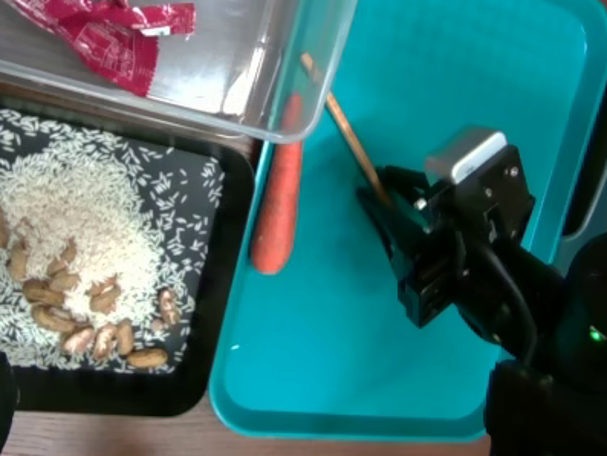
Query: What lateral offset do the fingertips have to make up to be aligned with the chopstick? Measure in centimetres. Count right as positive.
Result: 7.2
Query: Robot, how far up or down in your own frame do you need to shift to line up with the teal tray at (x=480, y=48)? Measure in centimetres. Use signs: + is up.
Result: 0.6
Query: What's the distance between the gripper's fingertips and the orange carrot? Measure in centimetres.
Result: 25.7
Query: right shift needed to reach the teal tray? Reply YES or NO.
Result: YES
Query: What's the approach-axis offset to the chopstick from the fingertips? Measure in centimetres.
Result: 29.2
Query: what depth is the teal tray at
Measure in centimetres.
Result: 41.0
